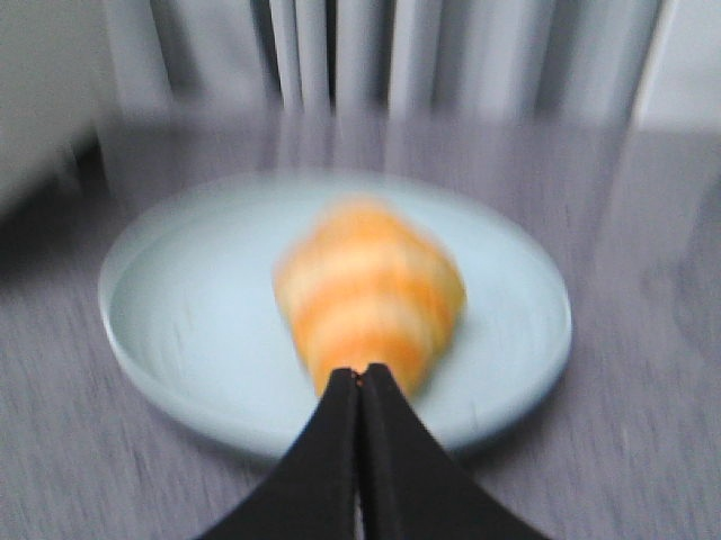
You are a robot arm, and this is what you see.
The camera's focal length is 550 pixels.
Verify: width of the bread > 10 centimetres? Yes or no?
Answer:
no
